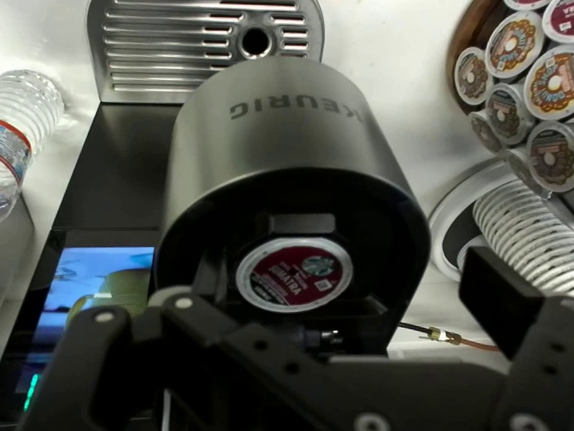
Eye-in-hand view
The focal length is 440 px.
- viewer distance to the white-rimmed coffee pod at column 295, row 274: 19.3 cm
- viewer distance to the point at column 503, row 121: 37.2 cm
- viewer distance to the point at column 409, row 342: 66.7 cm
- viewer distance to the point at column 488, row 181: 54.9 cm
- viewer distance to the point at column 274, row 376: 8.2 cm
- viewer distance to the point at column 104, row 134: 35.4 cm
